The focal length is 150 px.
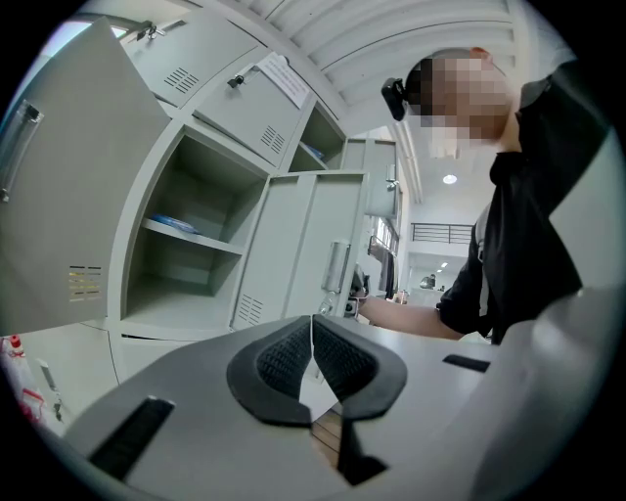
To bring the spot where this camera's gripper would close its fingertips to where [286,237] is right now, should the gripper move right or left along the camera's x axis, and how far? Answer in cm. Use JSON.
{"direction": "left", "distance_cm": 6.5}

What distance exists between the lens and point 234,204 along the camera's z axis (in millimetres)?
596

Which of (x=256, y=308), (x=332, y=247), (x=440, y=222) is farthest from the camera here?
(x=440, y=222)

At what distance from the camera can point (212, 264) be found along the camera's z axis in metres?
0.601

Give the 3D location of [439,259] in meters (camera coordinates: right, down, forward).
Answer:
(4.646, 0.437, 4.392)

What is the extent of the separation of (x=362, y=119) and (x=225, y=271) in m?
1.783

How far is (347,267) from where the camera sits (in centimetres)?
25.7

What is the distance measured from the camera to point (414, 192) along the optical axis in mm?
4753

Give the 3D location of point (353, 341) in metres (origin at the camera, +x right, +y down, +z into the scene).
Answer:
(0.022, 0.051, 0.070)

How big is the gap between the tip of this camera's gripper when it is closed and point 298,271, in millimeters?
187

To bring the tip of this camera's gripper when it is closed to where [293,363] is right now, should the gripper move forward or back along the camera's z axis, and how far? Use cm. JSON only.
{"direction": "back", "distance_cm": 2.9}

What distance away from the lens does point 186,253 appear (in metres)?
0.538

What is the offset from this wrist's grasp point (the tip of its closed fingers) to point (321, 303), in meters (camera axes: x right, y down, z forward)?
(0.009, 0.050, 0.151)

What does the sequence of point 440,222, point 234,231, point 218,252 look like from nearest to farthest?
1. point 234,231
2. point 218,252
3. point 440,222

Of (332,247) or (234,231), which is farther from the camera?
(234,231)

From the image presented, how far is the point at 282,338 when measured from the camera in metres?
0.076

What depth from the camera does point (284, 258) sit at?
12.15 inches

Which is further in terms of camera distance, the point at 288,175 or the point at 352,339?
the point at 288,175

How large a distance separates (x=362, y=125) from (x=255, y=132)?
147.1cm

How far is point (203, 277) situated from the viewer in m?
0.599

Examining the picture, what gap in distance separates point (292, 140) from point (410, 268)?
6079mm

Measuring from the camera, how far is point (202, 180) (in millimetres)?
518

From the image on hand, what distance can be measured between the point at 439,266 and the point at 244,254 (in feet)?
20.700

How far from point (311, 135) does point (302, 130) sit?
11.08 inches

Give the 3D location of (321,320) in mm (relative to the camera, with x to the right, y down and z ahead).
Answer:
(7, 51, 98)

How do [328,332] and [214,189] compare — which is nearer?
[328,332]

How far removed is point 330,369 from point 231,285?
43.4 centimetres
